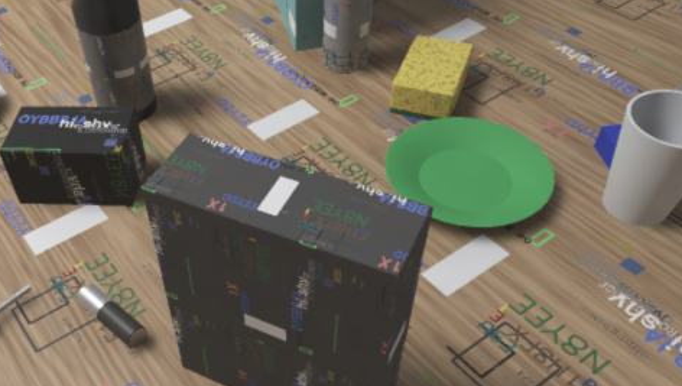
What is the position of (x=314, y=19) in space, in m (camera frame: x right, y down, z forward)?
(-0.035, -0.208, 0.855)

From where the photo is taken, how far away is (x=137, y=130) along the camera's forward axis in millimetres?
685

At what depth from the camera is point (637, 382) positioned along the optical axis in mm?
559

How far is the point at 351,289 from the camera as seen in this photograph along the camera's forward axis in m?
0.384

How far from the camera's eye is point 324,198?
0.400m

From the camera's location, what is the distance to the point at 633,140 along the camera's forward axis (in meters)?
0.628

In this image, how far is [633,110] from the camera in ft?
2.154

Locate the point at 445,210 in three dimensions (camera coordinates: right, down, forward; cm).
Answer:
(9.6, 1.7, 67.2)

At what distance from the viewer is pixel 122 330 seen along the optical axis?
21.31 inches

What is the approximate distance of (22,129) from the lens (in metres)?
0.643

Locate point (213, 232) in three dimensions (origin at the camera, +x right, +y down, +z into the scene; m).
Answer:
(-0.076, 0.023, 0.402)

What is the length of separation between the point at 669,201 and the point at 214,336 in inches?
16.61

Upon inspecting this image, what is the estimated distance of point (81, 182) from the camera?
647 mm
